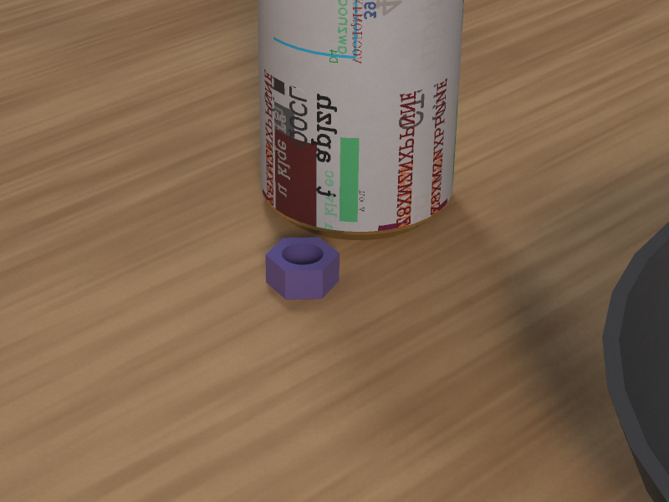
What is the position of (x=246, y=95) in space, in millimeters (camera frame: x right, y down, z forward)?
(-28, -50, 456)

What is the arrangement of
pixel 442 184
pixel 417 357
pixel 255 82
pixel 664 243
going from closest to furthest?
pixel 664 243 < pixel 417 357 < pixel 442 184 < pixel 255 82

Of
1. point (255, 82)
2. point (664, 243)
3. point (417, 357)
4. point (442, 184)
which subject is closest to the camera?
point (664, 243)

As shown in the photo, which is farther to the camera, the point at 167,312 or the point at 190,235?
the point at 190,235

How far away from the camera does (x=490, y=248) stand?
1.231 feet

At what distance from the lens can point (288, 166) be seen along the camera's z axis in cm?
37.1

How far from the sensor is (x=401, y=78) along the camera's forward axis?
0.352 meters

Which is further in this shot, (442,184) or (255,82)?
(255,82)

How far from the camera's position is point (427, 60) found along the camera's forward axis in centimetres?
35.4

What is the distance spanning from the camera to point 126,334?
0.340 metres

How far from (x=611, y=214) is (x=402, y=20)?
3.51 inches

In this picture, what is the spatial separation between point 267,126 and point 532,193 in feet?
0.263

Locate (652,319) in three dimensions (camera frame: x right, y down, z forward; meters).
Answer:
(0.063, 0.013, 0.280)

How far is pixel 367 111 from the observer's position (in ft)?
1.163

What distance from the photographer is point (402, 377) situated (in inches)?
12.82

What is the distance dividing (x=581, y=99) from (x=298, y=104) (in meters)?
0.132

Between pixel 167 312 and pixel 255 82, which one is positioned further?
pixel 255 82

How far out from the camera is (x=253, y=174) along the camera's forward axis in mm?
410

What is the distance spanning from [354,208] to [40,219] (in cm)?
8.7

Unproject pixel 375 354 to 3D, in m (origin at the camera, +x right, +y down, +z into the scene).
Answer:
(0.010, 0.024, 0.333)

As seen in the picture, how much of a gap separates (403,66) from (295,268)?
5.6cm

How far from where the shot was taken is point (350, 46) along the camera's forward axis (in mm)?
345

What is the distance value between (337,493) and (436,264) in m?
0.093
